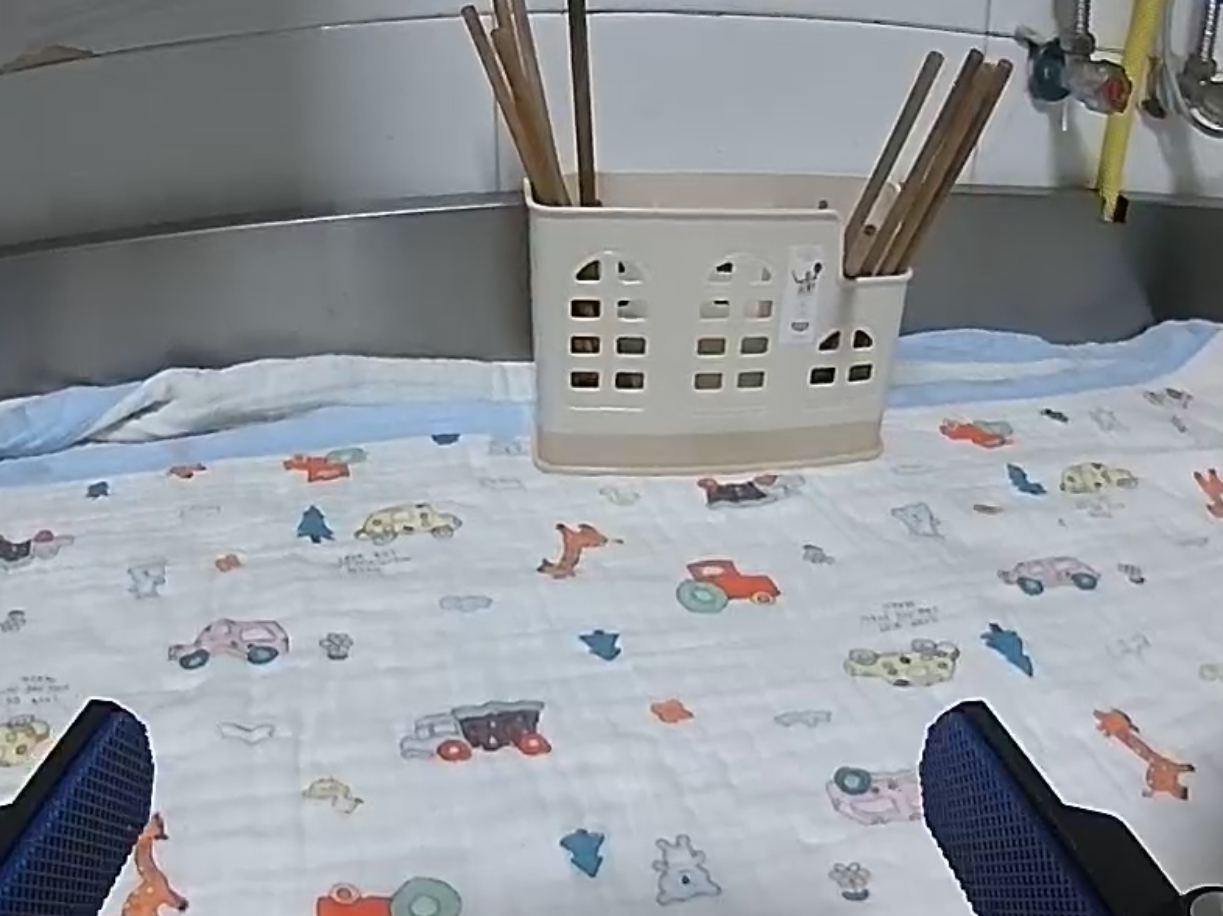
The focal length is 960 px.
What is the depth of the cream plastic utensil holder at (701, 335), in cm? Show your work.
True span ≈ 15.7 cm
Edges: (718, 173), (718, 472)
Apparent span = 472 - 173 = 299 px
Distance from the camera = focal length * true span / apparent span = 960 * 15.7 / 299 = 50.4 cm
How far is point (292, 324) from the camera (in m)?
0.550
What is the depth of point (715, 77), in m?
0.548
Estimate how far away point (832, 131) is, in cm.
57.6
